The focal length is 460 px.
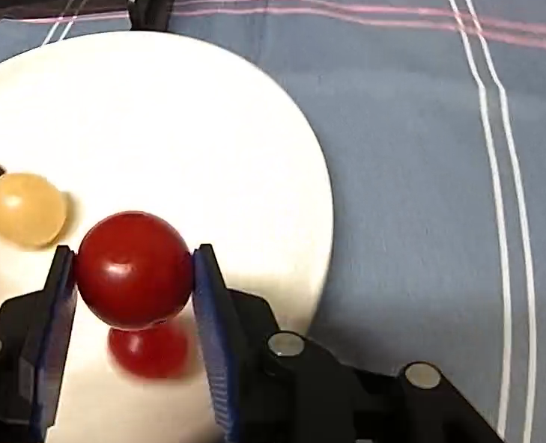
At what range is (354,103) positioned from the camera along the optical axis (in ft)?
0.805

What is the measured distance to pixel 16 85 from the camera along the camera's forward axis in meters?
0.247

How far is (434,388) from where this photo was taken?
0.244 ft

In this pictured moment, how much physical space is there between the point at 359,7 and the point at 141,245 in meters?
0.247

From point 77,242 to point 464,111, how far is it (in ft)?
0.709

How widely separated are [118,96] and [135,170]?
5.2 cm

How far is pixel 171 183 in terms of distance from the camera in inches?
8.91

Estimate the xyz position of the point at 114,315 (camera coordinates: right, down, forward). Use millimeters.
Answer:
(-38, 24, 109)

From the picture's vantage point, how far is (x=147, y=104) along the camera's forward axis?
0.804 feet

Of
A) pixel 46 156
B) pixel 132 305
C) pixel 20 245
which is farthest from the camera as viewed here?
pixel 46 156

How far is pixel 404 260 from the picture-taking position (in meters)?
0.203

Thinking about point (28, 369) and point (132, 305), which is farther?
point (132, 305)

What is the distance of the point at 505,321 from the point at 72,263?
0.177 meters

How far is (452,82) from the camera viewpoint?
24.6 cm

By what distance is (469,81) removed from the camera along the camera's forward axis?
9.68 inches

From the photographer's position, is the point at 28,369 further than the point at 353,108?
No

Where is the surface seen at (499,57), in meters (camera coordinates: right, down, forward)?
(0.150, -0.092, 0.254)

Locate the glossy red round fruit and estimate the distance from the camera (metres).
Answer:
(134, 269), 0.106 metres
